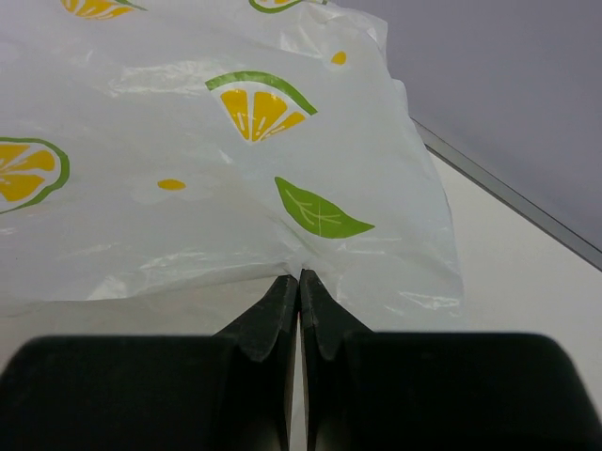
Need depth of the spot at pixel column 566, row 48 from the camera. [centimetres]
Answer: Around 31.1 centimetres
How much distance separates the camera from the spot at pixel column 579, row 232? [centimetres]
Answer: Around 45.0 centimetres
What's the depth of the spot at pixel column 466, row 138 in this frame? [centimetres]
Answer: Around 44.8 centimetres
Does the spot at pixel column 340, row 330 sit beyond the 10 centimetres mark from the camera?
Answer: No
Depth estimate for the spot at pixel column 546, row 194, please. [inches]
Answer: Around 17.5 inches
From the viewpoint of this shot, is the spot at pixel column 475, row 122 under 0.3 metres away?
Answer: No
